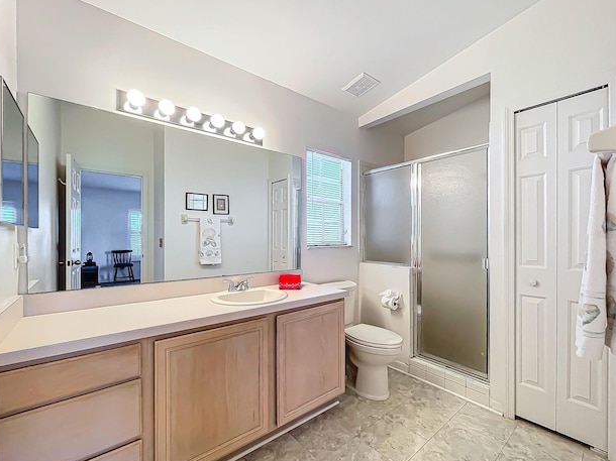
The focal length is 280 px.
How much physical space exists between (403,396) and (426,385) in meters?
0.30

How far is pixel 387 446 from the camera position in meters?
1.64

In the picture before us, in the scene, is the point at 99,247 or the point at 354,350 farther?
the point at 354,350

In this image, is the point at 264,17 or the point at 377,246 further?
the point at 377,246

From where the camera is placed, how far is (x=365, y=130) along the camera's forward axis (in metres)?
3.01

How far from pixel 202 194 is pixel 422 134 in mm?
2706

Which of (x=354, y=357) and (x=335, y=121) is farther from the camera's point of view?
(x=335, y=121)

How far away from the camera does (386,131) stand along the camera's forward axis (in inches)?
128

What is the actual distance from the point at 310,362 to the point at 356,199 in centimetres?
170

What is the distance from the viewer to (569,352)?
5.43 ft

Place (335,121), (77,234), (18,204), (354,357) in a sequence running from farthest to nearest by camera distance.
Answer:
(335,121) > (354,357) > (77,234) > (18,204)

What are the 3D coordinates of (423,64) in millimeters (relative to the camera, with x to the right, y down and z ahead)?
(914, -1312, 2236)

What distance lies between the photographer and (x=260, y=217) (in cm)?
221

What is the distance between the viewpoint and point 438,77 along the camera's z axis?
7.52 ft

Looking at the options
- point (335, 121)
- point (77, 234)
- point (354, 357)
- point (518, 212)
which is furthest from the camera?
point (335, 121)

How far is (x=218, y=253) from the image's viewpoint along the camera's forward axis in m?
1.99

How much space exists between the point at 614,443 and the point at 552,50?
7.46 ft

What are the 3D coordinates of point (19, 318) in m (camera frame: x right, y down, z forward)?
(-1.28, 0.39, 1.27)

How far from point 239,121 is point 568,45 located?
83.4 inches

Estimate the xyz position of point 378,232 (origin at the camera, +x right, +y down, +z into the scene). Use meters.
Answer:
(0.72, 0.02, 2.88)

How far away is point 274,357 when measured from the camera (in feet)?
5.29

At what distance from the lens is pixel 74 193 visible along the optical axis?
1.48 metres

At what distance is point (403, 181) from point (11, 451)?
2833mm
